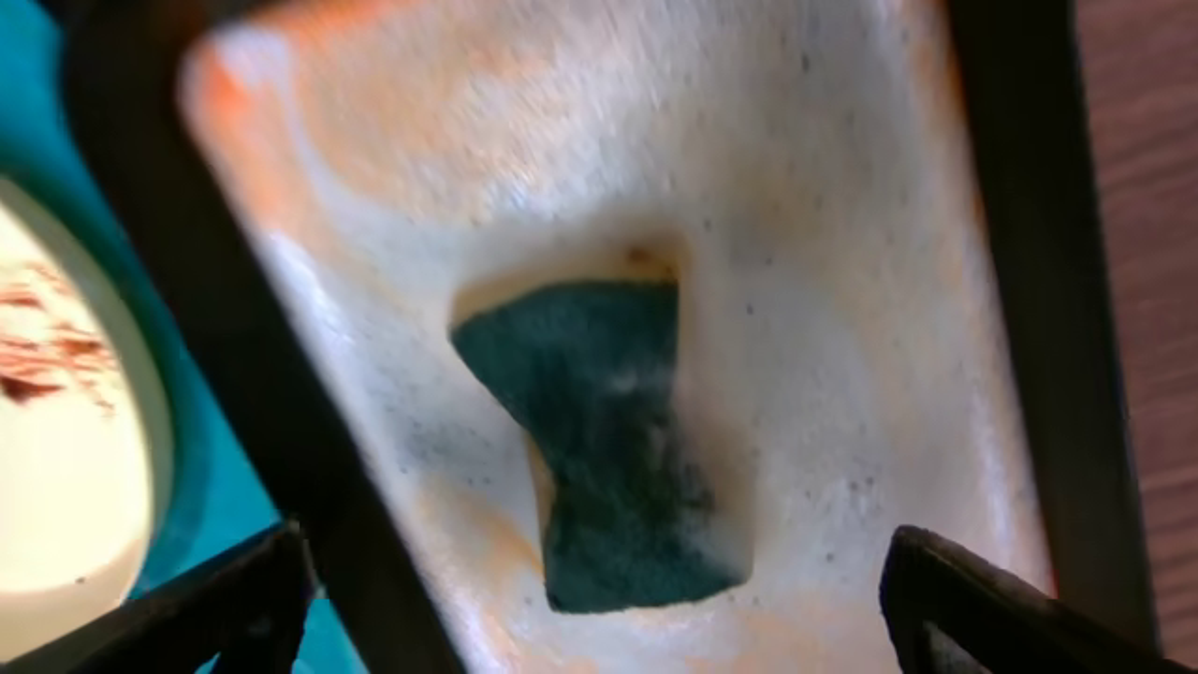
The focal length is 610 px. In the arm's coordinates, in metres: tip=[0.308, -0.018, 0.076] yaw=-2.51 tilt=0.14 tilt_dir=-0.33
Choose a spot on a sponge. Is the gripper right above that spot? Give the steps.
Sponge: pixel (609, 450)
Going straight down, the gripper lands at: (611, 415)
Offset right in the image ≈ -0.001 m
Offset up in the image ≈ -0.009 m
Image right, in the arm's axes = (cos(yaw), sin(yaw)) = (cos(-2.51), sin(-2.51)) = (-0.807, -0.590)
Image up, in the arm's axes = (-sin(yaw), cos(yaw)) = (0.590, -0.807)
Move = offset right · image right + offset up · image up = -0.001 · (-0.807, -0.590) + (-0.009) · (0.590, -0.807) = (-0.005, 0.008) m
Target = tip + move = (0.308, -0.018) + (-0.005, 0.008) = (0.303, -0.010) m
Length of the move = √((-0.005)² + 0.008²) = 0.009 m
Lined up (within 0.02 m)? 0.009 < 0.02, so yes
